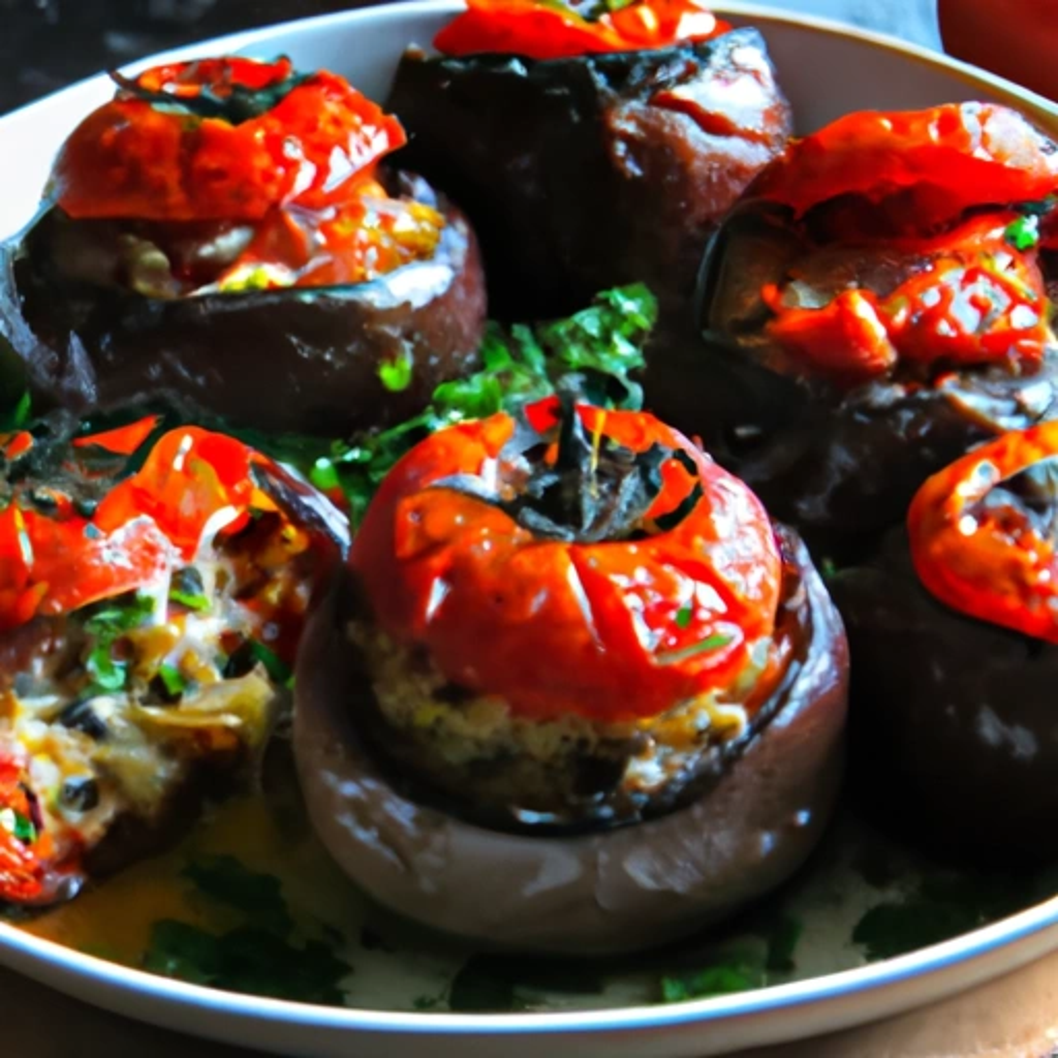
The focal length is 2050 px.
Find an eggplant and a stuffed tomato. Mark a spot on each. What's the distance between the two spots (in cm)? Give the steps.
Eggplant: at (596, 860), depth ~ 31.5 cm
Stuffed tomato: at (569, 689), depth ~ 30.7 cm
Difference in the image plane ~ 2.7 cm
Depth difference = 31.5 - 30.7 = 0.8 cm
Distance = sqrt(difference in the image plane**2 + depth difference**2) = sqrt(2.7**2 + 0.8**2) = 2.8 cm
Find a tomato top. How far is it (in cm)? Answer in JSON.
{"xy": [573, 563], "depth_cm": 30.8}
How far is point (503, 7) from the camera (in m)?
0.42
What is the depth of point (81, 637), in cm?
33.6
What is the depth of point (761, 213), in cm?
38.5
